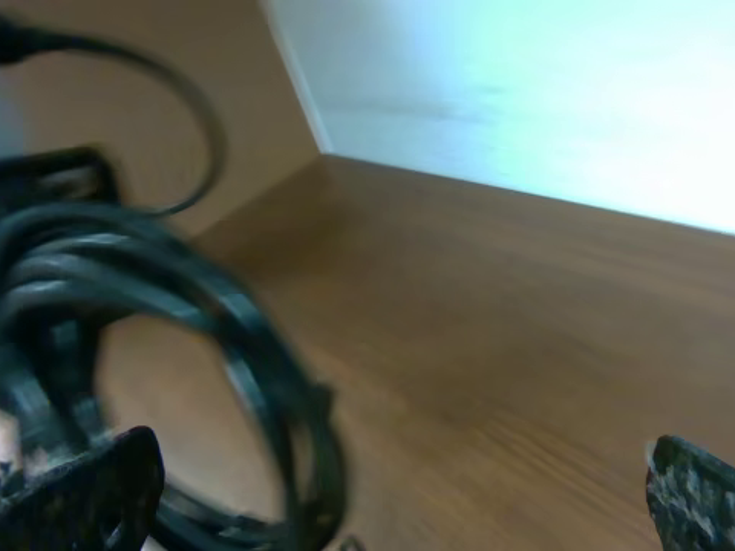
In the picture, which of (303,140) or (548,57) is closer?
(548,57)

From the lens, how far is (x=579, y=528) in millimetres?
399

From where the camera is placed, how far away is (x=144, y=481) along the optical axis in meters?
0.092

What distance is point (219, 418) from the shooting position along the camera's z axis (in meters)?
0.625

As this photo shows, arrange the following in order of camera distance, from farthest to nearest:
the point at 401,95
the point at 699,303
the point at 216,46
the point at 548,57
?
the point at 216,46
the point at 401,95
the point at 548,57
the point at 699,303

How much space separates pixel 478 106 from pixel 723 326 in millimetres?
477

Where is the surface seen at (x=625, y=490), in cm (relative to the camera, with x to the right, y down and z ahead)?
(22.3, 18.6, 40.9)

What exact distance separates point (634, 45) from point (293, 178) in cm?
75.4

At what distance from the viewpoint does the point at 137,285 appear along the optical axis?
0.112 m

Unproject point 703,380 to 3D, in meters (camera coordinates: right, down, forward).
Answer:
(0.333, 0.104, 0.462)

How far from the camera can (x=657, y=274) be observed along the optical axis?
58.6 centimetres

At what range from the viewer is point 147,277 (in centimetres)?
11.1

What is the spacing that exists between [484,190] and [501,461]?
516 mm

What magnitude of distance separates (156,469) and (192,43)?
998mm

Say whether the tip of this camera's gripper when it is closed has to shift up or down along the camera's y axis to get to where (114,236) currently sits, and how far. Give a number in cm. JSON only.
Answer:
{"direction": "up", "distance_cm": 4.4}

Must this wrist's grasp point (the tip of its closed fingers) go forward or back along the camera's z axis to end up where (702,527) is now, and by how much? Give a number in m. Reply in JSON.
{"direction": "back", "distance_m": 0.019}

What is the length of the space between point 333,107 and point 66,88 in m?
0.471

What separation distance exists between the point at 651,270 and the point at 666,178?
13.2cm

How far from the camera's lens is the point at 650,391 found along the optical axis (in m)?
0.472

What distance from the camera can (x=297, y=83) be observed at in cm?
109.2

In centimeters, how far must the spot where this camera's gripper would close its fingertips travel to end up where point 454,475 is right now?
41.6

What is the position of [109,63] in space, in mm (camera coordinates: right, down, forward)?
(-427, -353, 860)

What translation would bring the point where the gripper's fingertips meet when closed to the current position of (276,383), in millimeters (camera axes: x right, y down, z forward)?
(-28, -11, 16)

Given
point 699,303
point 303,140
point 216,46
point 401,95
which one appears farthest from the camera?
point 303,140

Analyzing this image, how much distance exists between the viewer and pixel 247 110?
3.413 feet

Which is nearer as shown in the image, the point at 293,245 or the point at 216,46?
the point at 293,245

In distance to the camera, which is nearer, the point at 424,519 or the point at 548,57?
the point at 424,519
